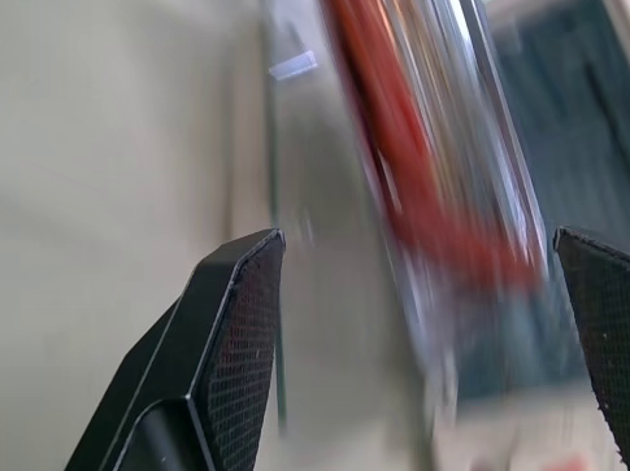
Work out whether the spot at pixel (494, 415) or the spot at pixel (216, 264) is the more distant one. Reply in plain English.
The spot at pixel (494, 415) sits farther back.

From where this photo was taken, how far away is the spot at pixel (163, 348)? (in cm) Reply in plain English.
About 6.6 centimeters.

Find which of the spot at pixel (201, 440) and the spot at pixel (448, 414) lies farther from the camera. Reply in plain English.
It's the spot at pixel (448, 414).

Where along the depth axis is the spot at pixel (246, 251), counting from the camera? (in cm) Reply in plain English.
I'd say 8.5 centimeters.

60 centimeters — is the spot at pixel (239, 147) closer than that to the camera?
Yes

